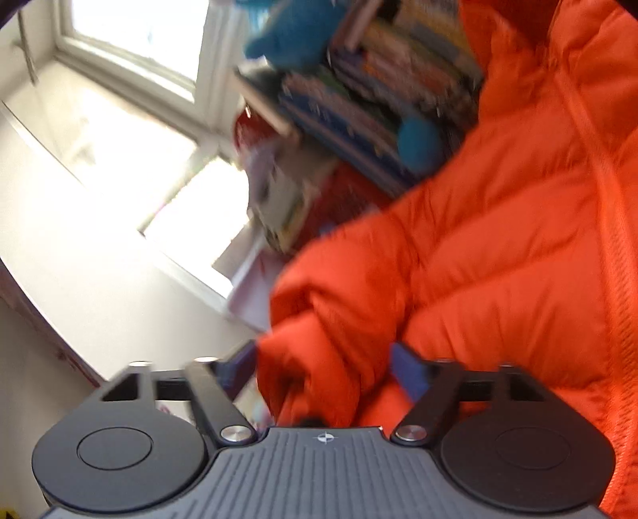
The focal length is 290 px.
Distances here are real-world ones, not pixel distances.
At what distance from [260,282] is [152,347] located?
31.6 centimetres

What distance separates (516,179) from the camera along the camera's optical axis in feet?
0.433

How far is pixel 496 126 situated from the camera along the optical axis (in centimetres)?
15.6

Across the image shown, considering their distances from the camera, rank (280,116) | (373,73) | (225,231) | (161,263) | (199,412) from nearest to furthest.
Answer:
(199,412) < (373,73) < (280,116) < (161,263) < (225,231)

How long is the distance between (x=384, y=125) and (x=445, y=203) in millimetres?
262

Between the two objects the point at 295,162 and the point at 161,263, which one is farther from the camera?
the point at 161,263

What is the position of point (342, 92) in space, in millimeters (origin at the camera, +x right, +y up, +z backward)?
(24, 273, -386)

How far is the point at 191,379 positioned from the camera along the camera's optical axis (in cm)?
8.0

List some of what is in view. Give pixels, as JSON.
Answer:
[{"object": "bright window", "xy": [132, 40]}, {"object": "jacket", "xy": [498, 239]}]

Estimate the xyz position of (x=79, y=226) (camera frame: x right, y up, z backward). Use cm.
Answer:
(-65.8, 13.3, -59.6)

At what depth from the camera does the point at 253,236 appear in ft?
2.609

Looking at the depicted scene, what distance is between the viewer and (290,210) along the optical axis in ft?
1.740

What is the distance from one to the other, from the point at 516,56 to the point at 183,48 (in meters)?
0.938

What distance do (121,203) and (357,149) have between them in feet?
2.205

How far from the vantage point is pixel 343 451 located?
0.053 m

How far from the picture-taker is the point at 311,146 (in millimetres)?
491

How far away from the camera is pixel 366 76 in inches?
14.13

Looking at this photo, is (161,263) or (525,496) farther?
(161,263)
